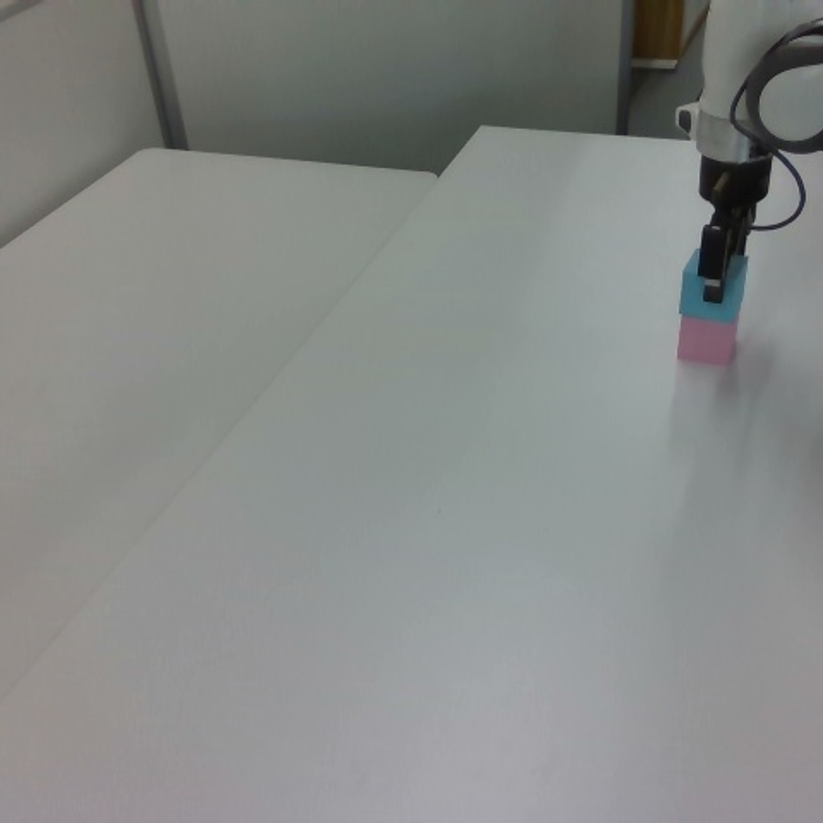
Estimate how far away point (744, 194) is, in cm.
113.6
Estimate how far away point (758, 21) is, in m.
1.020
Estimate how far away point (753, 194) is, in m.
1.139
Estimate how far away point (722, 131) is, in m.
1.095
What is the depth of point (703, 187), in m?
1.161
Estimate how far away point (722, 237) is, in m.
1.138
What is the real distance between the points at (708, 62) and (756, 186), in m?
0.147
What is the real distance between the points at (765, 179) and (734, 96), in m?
0.110
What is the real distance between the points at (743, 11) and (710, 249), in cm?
25.0
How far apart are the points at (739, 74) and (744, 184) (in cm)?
12.5
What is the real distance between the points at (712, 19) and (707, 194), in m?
0.190
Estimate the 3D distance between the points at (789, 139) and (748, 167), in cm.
15.3
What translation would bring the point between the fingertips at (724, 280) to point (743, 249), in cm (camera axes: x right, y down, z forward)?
2.7, -3.9, 1.3
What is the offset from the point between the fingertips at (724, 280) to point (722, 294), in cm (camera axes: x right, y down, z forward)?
-1.5, 2.1, -4.5
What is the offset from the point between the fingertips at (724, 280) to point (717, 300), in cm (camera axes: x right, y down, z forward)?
-2.0, 2.9, -4.3
